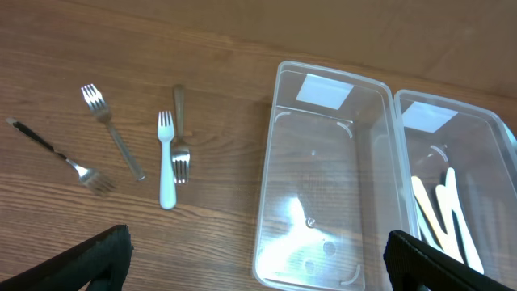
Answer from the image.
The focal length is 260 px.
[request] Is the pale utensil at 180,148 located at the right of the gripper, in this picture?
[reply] No
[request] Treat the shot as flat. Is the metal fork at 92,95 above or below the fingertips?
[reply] Above
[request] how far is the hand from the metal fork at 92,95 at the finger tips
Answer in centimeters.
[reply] 43.5 cm
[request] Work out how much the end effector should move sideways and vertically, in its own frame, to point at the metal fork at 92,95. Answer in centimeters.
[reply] Left 26.8 cm, then down 3.9 cm
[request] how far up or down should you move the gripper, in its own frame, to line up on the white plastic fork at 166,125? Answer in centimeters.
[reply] Down 8.4 cm
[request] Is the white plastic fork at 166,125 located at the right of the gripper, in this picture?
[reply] No
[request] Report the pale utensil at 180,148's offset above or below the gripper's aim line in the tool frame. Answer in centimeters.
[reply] Down 10.9 cm
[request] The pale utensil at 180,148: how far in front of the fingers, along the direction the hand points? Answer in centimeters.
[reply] 29.2 cm
